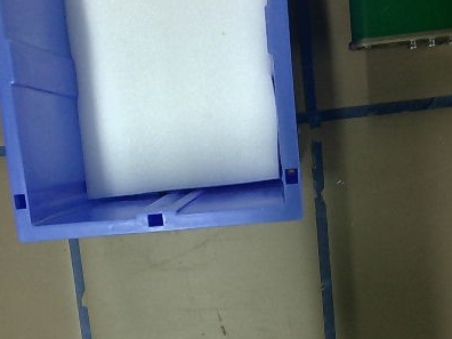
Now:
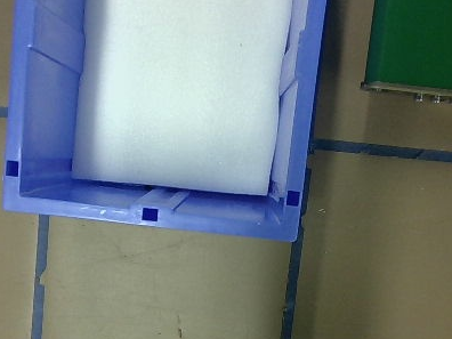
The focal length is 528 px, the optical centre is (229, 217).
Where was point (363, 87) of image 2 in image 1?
[352, 47]
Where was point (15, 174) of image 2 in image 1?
[24, 206]
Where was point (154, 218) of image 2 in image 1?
[160, 223]
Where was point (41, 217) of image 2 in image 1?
[70, 242]
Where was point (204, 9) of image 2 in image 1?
[180, 8]
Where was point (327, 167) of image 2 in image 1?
[336, 137]
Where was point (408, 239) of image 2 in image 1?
[436, 193]
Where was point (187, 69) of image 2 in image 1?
[175, 70]
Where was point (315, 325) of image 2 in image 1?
[357, 299]
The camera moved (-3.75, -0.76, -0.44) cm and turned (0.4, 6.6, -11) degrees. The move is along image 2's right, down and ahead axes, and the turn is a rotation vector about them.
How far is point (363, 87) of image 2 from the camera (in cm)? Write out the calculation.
In image 1: (352, 47)
Lens distortion: small
Without the rotation = (352, 47) rotated by (-0.4, -6.6, 11) degrees = (318, 75)
Parallax in x = 318 - 363 = -45 px
Pixels from centre = 318 - 229 = 89 px
Depth = (focal length * move right - pixels from centre * move ahead) / parallax = (528 * (-3.75) - 89 * (-0.44)) / (-45) = (-1980 - (-39.16)) / (-45) = -1940.84 / (-45) = 43.1 cm
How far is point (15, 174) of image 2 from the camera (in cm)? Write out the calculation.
In image 1: (24, 206)
Lens distortion: small
Without the rotation = (24, 206) rotated by (-0.4, -6.6, 11) degrees = (-43, 162)
Parallax in x = -43 - 15 = -58 px
Pixels from centre = -43 - 229 = -272 px
Depth = (focal length * move right - pixels from centre * move ahead) / parallax = (528 * (-3.75) - (-272) * (-0.44)) / (-58) = (-1980 - 119.68) / (-58) = -2099.68 / (-58) = 36.2 cm
